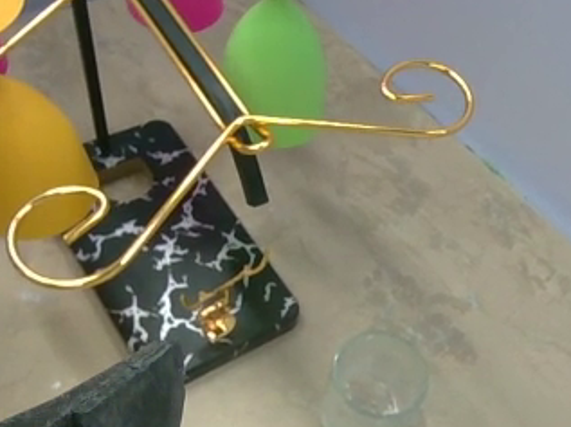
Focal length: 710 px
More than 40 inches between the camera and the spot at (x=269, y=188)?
No.
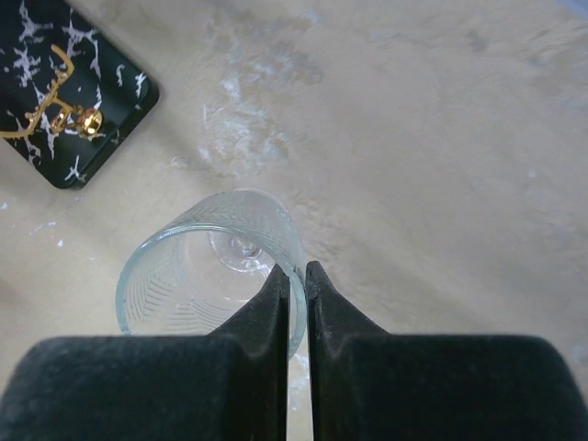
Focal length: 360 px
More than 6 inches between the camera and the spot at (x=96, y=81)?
Yes.
